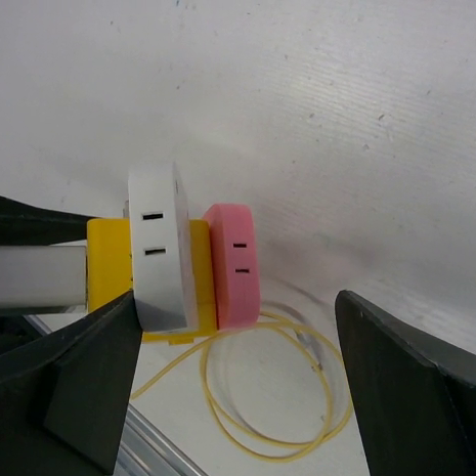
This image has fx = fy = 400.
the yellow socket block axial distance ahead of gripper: 4.2 centimeters.
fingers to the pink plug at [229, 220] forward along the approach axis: 4.8 centimeters.
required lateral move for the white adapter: Left.
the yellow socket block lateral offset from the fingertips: Left by 6.0 centimeters.
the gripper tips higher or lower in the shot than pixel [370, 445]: Higher.
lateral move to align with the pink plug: Left by 0.5 centimeters.
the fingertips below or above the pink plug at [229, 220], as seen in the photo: Below.
